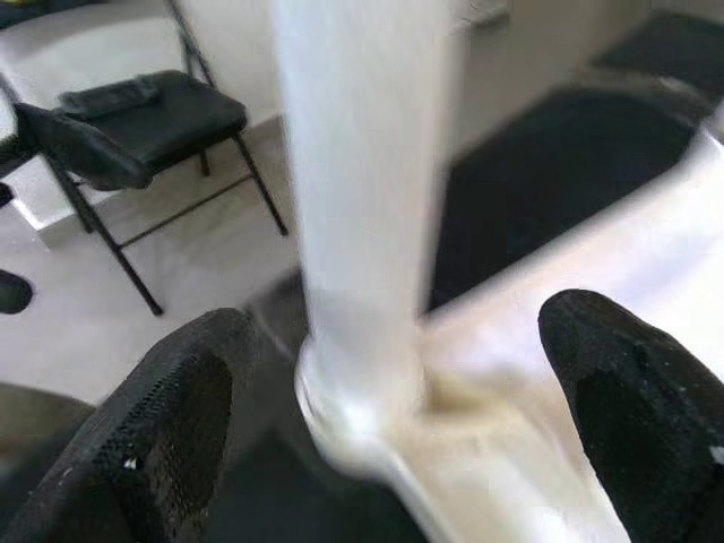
Depth to the point at (420, 451), please. Tell me briefly. Answer: Close to 19.6 cm.
Depth to the point at (635, 247), please. Tell me briefly. Answer: Close to 27.6 cm.
Depth to the point at (628, 269), please. Tell me briefly. Answer: Close to 26.7 cm.
